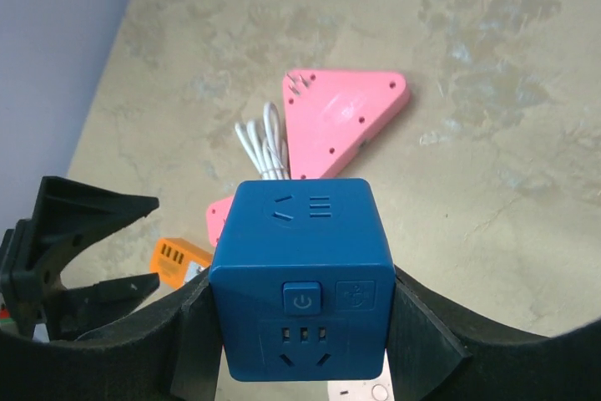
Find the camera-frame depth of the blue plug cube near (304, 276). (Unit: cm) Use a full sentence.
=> The blue plug cube near (304, 276) lies at roughly 11.0 cm from the camera.
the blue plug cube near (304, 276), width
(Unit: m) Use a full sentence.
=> The blue plug cube near (304, 276) is approximately 0.055 m in width.
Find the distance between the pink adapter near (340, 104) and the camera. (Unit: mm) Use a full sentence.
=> The distance between the lens and the pink adapter near (340, 104) is 368 mm.
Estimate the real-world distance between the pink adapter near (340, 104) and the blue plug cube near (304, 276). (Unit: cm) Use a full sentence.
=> From the pink adapter near (340, 104) to the blue plug cube near (304, 276) it is 28.8 cm.
